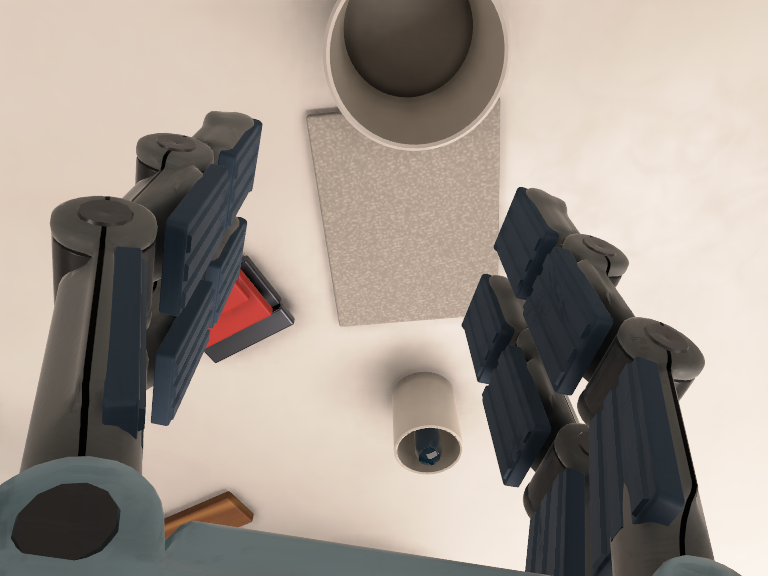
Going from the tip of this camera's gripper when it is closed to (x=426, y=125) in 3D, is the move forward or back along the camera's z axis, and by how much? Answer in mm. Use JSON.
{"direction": "forward", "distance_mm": 155}

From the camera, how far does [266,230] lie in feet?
1.328

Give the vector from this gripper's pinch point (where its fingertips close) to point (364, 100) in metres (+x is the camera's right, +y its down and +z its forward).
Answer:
(-0.007, -0.094, 0.164)

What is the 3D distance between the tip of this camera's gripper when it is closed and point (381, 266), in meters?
0.265

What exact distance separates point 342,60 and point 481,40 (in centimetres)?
7.5

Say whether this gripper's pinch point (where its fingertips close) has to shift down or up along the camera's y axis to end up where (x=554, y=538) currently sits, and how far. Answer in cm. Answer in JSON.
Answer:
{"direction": "down", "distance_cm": 4.9}

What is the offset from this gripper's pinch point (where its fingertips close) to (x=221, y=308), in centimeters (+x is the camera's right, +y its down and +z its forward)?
(-3.8, 1.1, 0.0)

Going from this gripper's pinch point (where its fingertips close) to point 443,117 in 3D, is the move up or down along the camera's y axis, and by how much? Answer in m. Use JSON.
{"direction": "up", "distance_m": 0.083}

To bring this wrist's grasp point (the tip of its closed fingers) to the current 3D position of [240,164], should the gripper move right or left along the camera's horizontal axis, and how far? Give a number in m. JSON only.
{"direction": "left", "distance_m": 0.028}

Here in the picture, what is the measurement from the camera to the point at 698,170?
0.385m

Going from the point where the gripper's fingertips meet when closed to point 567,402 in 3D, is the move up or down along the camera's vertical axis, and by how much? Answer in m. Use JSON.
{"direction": "down", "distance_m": 0.032}

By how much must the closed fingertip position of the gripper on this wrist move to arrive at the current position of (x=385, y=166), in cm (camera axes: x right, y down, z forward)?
(0.4, -7.2, 22.7)

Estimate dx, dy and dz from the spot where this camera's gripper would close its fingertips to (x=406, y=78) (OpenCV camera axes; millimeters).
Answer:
(17, -119, 198)

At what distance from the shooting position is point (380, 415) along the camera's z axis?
496mm

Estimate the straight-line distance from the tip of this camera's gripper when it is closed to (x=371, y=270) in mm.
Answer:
267

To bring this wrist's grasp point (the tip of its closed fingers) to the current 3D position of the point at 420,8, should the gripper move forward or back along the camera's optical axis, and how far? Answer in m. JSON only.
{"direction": "forward", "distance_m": 0.179}

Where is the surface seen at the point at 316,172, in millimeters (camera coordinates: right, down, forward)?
(-44, -75, 377)

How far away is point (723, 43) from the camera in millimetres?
344

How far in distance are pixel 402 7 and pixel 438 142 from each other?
10.1 cm

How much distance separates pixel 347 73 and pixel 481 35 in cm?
7.4
